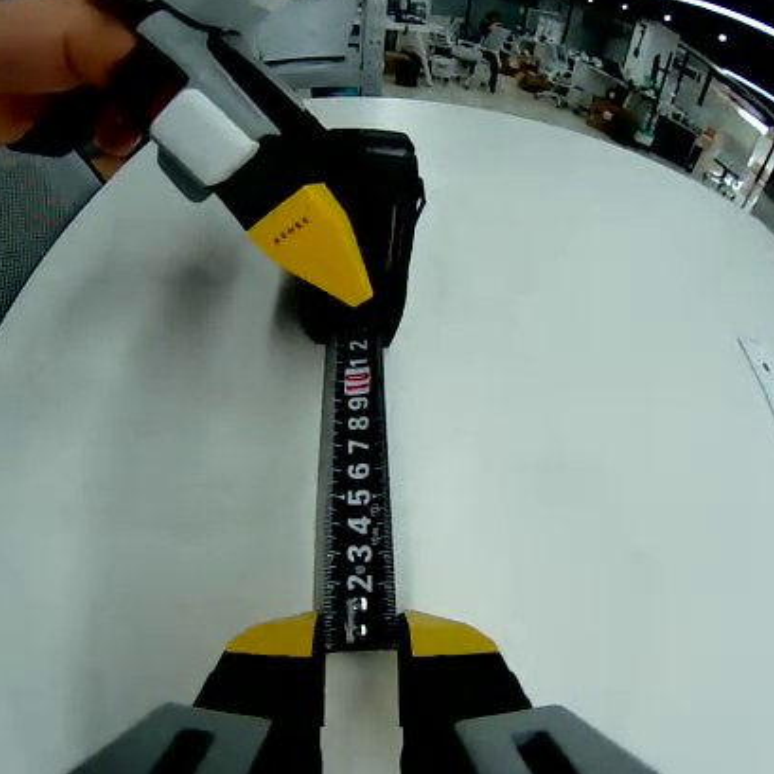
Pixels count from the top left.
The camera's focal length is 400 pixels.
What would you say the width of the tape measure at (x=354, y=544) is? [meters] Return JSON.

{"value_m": 0.022}

